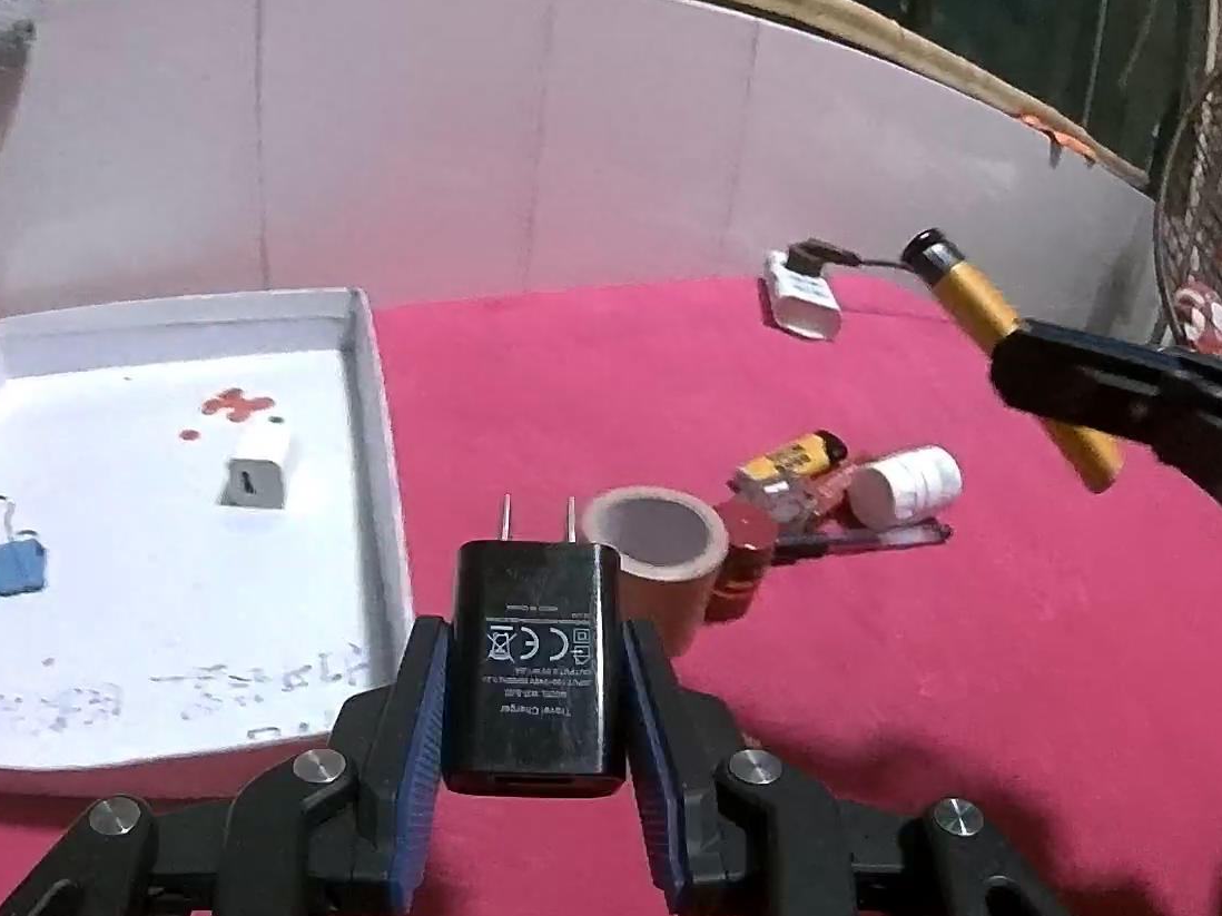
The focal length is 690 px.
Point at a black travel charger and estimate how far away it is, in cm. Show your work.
Location: (536, 624)
Opposite edges: (453, 646), (620, 646)
Size in the image = 620 - 453 = 167 px
True size ≈ 2.7 cm
Depth = focal length · true size / size in the image = 690 · 2.7 / 167 = 11.2 cm
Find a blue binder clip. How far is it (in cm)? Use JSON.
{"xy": [11, 564], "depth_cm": 22.5}
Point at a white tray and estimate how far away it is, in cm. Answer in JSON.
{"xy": [190, 640], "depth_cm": 22.8}
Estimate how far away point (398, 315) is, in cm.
46.9
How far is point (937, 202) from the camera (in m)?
0.68
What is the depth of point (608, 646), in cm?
11.0
